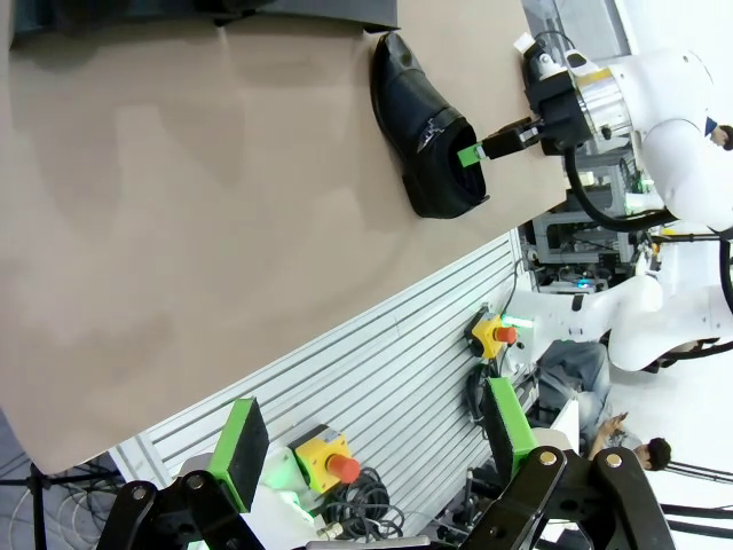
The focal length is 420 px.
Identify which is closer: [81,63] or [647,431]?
[81,63]

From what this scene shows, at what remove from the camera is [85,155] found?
293 millimetres

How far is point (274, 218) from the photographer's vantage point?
17.08 inches

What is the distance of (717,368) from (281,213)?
3.461 metres

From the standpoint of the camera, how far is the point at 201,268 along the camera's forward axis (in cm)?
37.9

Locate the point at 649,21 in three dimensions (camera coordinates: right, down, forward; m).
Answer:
(2.461, -2.274, 2.522)

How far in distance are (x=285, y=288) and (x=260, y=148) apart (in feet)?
0.502

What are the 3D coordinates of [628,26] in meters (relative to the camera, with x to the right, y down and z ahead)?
(2.290, -2.243, 2.673)

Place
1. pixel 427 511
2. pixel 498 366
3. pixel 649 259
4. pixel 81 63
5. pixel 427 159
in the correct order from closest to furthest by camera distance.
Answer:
1. pixel 81 63
2. pixel 427 159
3. pixel 427 511
4. pixel 498 366
5. pixel 649 259

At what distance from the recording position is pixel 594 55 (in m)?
3.198

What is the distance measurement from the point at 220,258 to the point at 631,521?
38.9cm

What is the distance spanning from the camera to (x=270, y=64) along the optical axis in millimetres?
420

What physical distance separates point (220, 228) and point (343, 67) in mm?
271

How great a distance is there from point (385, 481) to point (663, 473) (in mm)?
2839

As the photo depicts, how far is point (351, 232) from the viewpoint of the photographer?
0.508 m

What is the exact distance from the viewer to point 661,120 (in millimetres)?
370

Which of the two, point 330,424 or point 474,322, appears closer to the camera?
point 330,424

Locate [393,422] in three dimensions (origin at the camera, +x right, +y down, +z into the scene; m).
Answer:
(0.048, 0.274, 0.778)

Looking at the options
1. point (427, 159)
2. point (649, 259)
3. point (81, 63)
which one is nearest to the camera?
point (81, 63)

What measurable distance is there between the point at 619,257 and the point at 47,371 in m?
2.873

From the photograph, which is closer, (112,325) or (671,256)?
(112,325)

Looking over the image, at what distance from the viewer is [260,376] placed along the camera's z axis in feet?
1.919

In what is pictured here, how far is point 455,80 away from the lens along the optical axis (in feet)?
2.174
